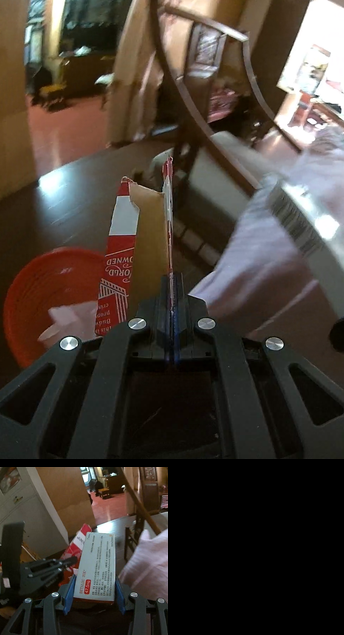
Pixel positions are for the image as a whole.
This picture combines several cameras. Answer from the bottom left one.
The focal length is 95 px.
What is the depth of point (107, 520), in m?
1.750
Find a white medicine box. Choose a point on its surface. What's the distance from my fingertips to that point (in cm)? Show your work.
Where the fingertips would meet: at (95, 578), depth ~ 12.9 cm
White medicine box: at (97, 565), depth ~ 11.6 cm
Forward = object depth - fingertip depth = 11.6 - 12.9 = -1.3 cm
Right of the fingertips ~ 0.2 cm
Down from the fingertips ~ -2.2 cm
Straight-line distance = sqrt(forward**2 + right**2 + down**2) = sqrt((-1.3)**2 + 0.2**2 + (-2.2)**2) = 2.6 cm
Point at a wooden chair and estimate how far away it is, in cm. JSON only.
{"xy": [140, 509], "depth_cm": 41.6}
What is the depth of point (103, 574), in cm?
10.9
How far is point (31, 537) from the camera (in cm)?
95.2
